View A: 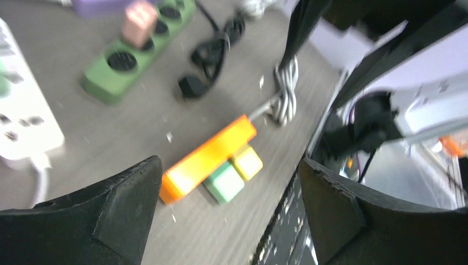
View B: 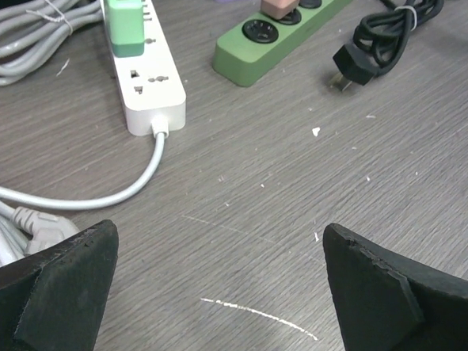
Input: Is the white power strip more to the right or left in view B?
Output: left
